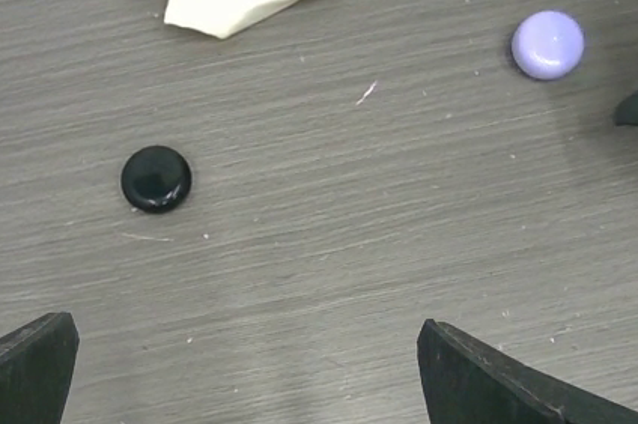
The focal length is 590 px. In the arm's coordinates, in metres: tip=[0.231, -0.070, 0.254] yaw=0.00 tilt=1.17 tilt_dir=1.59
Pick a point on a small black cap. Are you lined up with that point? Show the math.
Small black cap: at (157, 175)
Going straight down, the gripper lands at: (264, 393)
Gap right in the picture ≈ -0.072 m
Gap up in the picture ≈ 0.144 m
Picture right, in the arm's axes = (cos(yaw), sin(yaw)) = (cos(0.00), sin(0.00)) = (1.000, 0.000)
Picture up, in the arm's axes = (-sin(yaw), cos(yaw)) = (0.000, 1.000)
Move = gap right × picture right + gap up × picture up = -0.072 × (1.000, 0.000) + 0.144 × (0.000, 1.000) = (-0.072, 0.144) m
Goal = tip + move = (0.231, -0.070) + (-0.072, 0.144) = (0.159, 0.074) m
Distance to move = √((-0.072)² + 0.144²) = 0.161 m
Lined up (within 0.02 m)? 0.161 ≥ 0.02, so no
